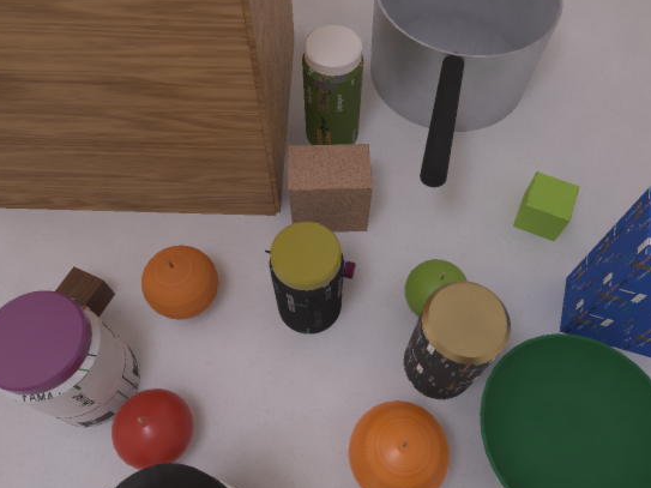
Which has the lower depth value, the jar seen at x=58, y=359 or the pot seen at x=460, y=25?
I'd say the jar.
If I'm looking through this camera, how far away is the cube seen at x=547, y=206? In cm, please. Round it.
The cube seen at x=547, y=206 sits about 54 cm away.
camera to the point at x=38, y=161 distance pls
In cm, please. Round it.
Looks like 52 cm.
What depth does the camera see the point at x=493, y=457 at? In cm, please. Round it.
Somewhere near 44 cm.
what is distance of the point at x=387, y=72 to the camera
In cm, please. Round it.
Approximately 62 cm.
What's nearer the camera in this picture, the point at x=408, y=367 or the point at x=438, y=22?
The point at x=408, y=367 is nearer.
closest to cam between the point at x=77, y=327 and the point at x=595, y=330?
The point at x=77, y=327 is closest.
